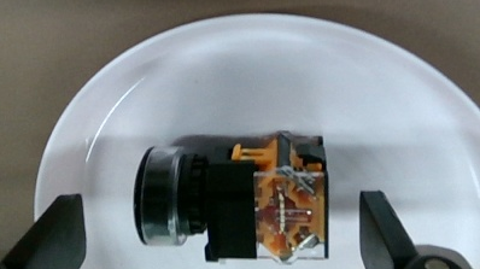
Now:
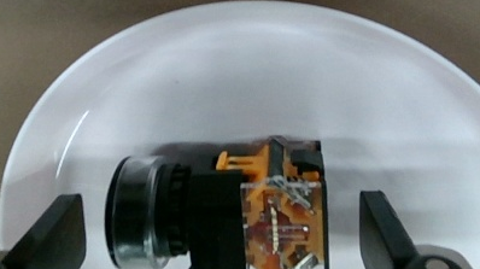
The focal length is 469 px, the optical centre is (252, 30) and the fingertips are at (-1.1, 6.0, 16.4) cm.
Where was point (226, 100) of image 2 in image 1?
[239, 98]
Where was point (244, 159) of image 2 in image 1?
[255, 151]
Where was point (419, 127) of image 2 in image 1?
[409, 125]
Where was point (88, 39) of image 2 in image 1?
[112, 36]
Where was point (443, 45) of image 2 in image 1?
[432, 55]
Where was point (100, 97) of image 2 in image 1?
[127, 93]
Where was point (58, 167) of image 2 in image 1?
[88, 154]
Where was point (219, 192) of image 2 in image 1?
[234, 180]
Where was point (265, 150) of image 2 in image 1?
[274, 143]
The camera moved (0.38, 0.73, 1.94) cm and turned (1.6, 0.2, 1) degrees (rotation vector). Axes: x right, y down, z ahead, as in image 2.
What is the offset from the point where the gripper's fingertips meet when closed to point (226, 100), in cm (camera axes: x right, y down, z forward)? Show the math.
Match in image 1: (239, 98)
Lens distortion: small
With the camera's turn undone = (239, 98) rotated by (-1.6, -0.2, -1) degrees = (239, 112)
Disparity in x = 239 − 226 = 13 px
Pixels from centre = 239 − 252 = -13 px
Depth = (focal length × move right − pixels from centre × move ahead) / disparity = (469 × 0.38 − (-13) × 1.94) / 13 = (178.22 − (-25.22)) / 13 = 203.44 / 13 = 15.6 cm
Right of the camera = (x − centre x) × depth / focal length = (226 − 252) × 15.6 / 469 = -0.9 cm
Down from the camera = (y − centre y) × depth / focal length = (100 − 30) × 15.6 / 469 = 2.3 cm
Offset = (right, down, depth) − fingertips = (-0.9, 2.3, 15.6) − (-1.1, 6.0, 16.4) = (0.2, -3.7, -0.8) cm
Would the fingertips close on that exact spot? no
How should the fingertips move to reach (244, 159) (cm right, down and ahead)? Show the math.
Match in image 1: (255, 151)
Lens distortion: small
With the camera's turn undone = (255, 151) rotated by (-1.6, -0.2, -1) degrees = (256, 165)
Disparity in x = 256 − 244 = 12 px
Pixels from centre = 256 − 252 = 4 px
Depth = (focal length × move right − pixels from centre × move ahead) / disparity = (469 × 0.38 − 4 × 1.94) / 12 = (178.22 − 7.76) / 12 = 170.46 / 12 = 14.2 cm
Right of the camera = (x − centre x) × depth / focal length = (244 − 252) × 14.2 / 469 = -0.2 cm
Down from the camera = (y − centre y) × depth / focal length = (159 − 30) × 14.2 / 469 = 3.9 cm
Offset = (right, down, depth) − fingertips = (-0.2, 3.9, 14.2) − (-1.1, 6.0, 16.4) = (0.9, -2.1, -2.2) cm
Would the fingertips close on that exact spot? no
